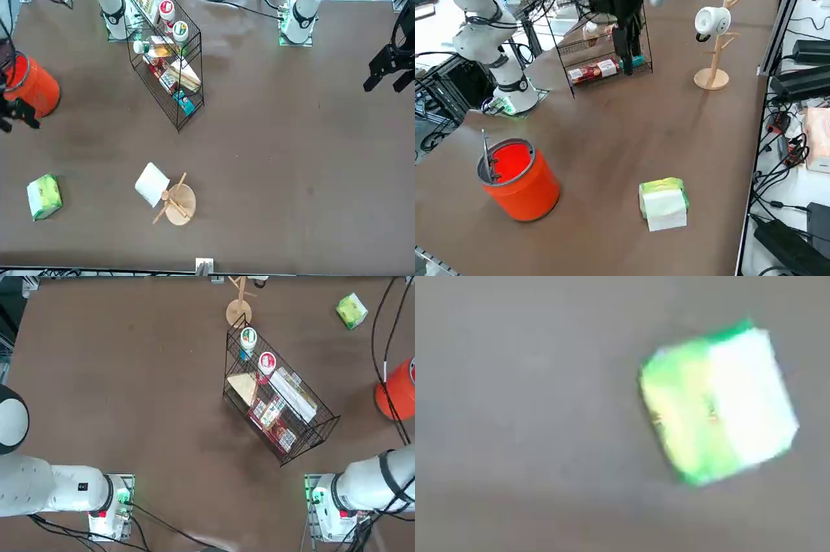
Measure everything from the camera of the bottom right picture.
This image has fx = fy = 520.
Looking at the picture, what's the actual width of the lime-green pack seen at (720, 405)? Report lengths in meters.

It's about 0.129 m across.

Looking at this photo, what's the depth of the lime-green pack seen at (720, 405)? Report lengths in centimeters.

The depth is 45.3 cm.

